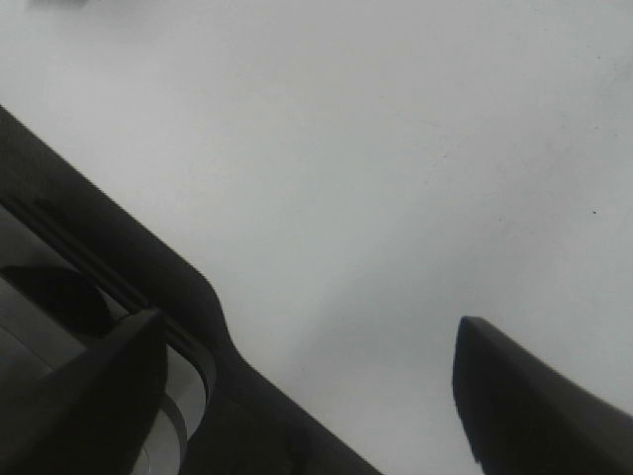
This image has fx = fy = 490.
- Quick one: depth of the spot at pixel (441,263), in mm? Roughly is fine. Return JSON.
- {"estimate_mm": 321}
- I'd like the distance from the camera to the spot at pixel (497,54). (in mm) Roughly is fine. Return JSON.
- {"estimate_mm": 334}
- Estimate the real-world distance between the spot at pixel (441,263) and the spot at pixel (41,93). (in mm) Roughly is fine. Return JSON.
- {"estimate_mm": 284}
- 200 mm — is the spot at pixel (503,146) closer than that to the camera? Return JSON.
- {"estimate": false}
- Does the spot at pixel (442,170) fall at a range of less than 700 mm from the camera? Return JSON.
- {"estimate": true}
- how far away is the spot at pixel (41,93) from the camera in this shot
(in mm) Roughly is fine. Return JSON.
- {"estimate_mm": 326}
- how far away is the spot at pixel (406,142) from the camera in this shot
(in mm) Roughly is fine. Return JSON.
- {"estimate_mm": 327}
